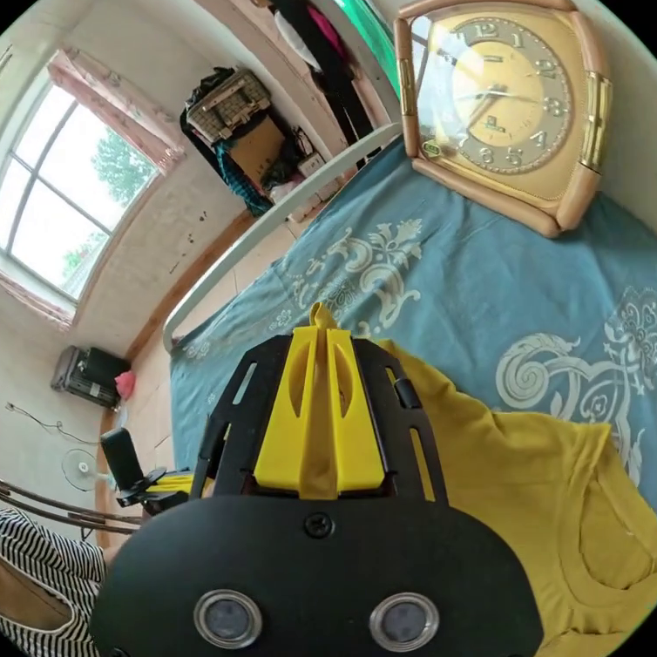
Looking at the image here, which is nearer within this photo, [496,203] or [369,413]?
[369,413]

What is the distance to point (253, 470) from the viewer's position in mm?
58

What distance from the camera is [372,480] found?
0.057 m

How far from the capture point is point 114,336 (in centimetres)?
256.5

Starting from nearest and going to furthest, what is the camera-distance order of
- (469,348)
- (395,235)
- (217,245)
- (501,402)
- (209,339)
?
(501,402) < (469,348) < (395,235) < (209,339) < (217,245)

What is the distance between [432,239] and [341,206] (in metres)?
0.257

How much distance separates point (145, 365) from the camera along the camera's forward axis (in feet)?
7.891

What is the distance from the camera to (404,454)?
2.51 inches

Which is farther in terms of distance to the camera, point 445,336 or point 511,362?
point 445,336

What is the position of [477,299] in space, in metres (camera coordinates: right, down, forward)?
(0.191, -0.038, 0.280)

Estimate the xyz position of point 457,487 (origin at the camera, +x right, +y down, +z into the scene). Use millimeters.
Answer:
(130, 156, 192)

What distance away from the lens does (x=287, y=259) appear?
54.6 centimetres

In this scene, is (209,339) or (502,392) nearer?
(502,392)

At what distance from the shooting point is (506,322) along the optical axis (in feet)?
0.809

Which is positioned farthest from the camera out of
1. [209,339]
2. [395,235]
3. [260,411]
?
[209,339]

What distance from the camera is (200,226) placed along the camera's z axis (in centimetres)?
225.2

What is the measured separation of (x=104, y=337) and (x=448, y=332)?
389.5 cm

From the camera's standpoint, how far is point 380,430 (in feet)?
0.233

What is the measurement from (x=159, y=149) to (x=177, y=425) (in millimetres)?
2371

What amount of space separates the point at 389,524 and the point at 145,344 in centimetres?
362.5

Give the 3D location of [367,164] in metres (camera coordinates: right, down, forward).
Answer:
(0.092, -0.379, 0.490)

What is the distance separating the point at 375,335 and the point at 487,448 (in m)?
0.203

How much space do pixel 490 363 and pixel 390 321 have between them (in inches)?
5.70
